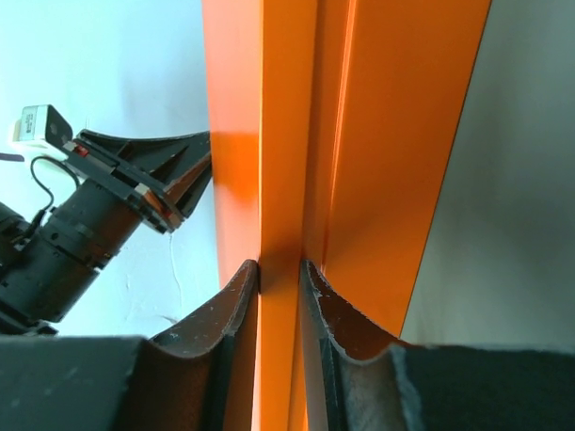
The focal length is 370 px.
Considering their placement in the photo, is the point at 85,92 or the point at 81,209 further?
the point at 85,92

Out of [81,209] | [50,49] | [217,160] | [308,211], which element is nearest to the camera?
[308,211]

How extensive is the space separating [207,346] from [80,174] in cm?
28.7

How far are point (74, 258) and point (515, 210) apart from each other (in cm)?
28.9

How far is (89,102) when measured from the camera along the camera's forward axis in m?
0.42

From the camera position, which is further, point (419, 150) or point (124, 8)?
point (124, 8)

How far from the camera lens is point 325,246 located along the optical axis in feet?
0.42

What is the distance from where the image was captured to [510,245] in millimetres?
119

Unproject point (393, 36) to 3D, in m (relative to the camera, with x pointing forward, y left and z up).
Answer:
(0.096, -0.028, 0.047)

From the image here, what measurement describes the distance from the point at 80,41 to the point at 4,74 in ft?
0.28

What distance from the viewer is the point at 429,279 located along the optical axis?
154 millimetres

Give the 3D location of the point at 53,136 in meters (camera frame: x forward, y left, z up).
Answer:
(0.320, 0.204, 0.069)

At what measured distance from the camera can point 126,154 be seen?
0.31 metres

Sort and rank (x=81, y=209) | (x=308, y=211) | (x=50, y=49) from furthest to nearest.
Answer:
1. (x=50, y=49)
2. (x=81, y=209)
3. (x=308, y=211)

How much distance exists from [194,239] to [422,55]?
426 millimetres

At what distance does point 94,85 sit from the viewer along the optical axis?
1.388 ft

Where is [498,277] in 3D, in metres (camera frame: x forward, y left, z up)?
(0.123, -0.072, -0.021)

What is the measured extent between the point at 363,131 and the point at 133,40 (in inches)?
16.42

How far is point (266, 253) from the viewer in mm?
122

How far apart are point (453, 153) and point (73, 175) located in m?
0.31

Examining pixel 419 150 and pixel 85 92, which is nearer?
pixel 419 150

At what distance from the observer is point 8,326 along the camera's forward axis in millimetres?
255

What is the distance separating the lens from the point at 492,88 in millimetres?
116
